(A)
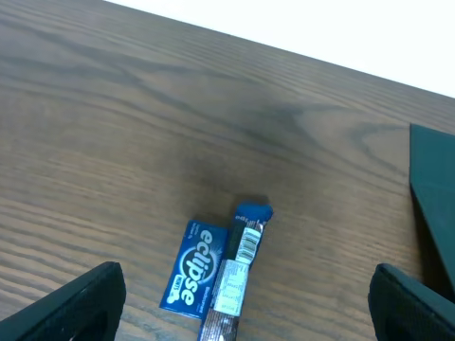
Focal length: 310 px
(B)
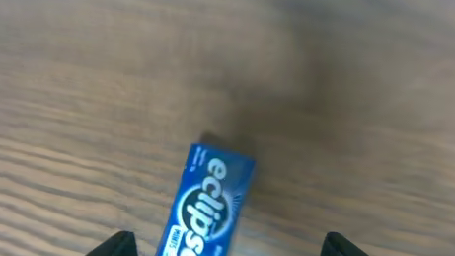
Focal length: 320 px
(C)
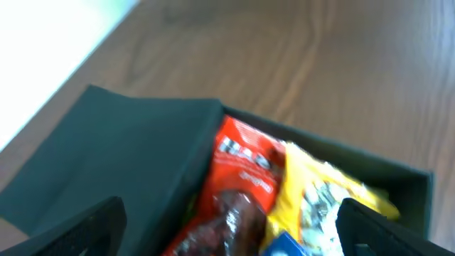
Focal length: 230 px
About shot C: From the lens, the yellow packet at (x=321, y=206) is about 0.184 m away.
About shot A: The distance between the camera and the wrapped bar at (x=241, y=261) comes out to 0.261 m.
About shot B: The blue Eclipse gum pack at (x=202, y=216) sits 0.177 m from the camera.
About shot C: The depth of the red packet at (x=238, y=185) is 0.196 m.
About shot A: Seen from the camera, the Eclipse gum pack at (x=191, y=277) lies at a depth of 0.257 m.
